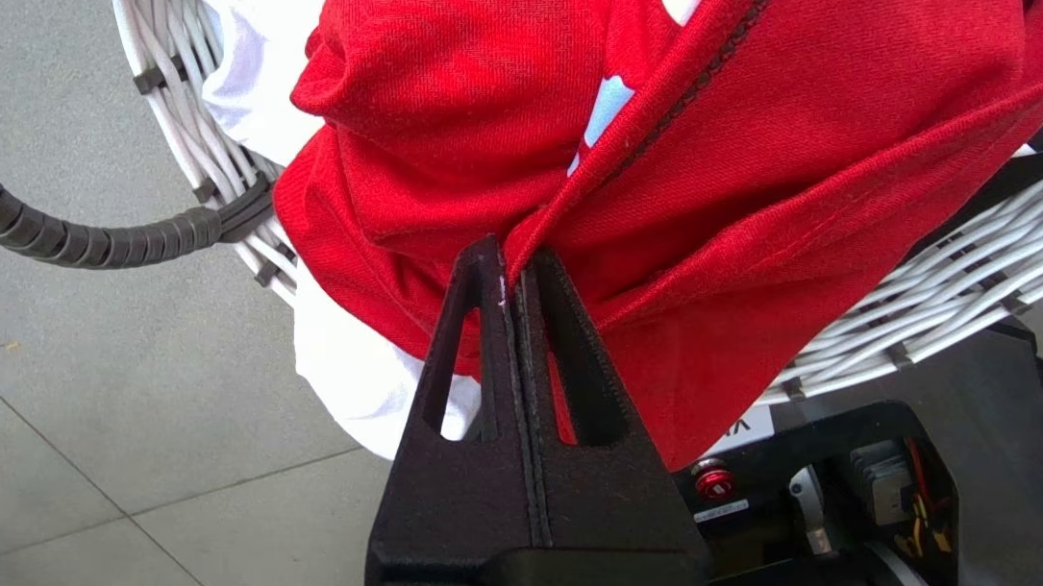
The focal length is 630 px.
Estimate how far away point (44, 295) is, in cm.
62.7
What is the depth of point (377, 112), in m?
0.116
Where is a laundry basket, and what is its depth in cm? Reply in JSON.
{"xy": [989, 267], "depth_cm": 24.5}
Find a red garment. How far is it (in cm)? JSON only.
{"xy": [853, 83], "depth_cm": 10.9}
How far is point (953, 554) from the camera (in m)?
0.482
